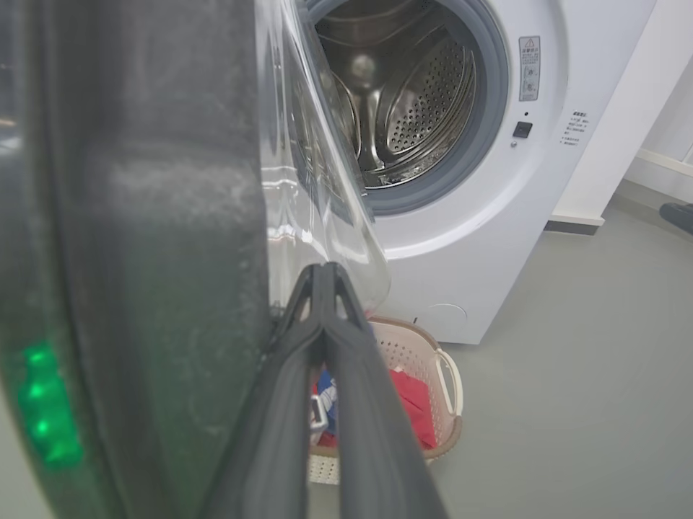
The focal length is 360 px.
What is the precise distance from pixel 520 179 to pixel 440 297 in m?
0.26

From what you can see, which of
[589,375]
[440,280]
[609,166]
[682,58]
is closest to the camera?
[440,280]

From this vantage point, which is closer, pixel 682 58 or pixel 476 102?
pixel 476 102

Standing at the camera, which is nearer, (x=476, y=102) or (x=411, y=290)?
(x=476, y=102)

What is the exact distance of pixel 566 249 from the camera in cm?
124.1

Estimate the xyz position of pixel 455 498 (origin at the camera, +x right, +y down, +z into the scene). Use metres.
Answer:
(0.168, 0.372, 0.554)

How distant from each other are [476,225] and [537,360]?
1.376ft

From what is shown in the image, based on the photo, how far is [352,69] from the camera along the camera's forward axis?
802 millimetres

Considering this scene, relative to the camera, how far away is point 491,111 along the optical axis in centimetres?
50.2

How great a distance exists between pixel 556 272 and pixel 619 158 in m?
0.46

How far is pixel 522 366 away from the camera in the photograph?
793 mm

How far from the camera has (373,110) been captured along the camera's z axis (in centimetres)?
85.7

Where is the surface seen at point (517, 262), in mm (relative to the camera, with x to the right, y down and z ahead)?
(309, 6, 645)

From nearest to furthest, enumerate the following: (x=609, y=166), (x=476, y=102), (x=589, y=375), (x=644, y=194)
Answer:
(x=476, y=102) → (x=589, y=375) → (x=609, y=166) → (x=644, y=194)

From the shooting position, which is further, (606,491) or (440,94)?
(440,94)

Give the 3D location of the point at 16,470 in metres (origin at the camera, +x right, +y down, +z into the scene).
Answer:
(-0.493, 0.317, 0.499)

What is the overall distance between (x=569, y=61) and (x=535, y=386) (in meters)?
0.62

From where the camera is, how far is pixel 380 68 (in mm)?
803

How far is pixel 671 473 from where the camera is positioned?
24.86 inches

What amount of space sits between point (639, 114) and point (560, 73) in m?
0.91

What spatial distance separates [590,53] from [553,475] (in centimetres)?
65.8

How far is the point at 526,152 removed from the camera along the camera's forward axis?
536mm

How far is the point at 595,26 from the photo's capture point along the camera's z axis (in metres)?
0.42
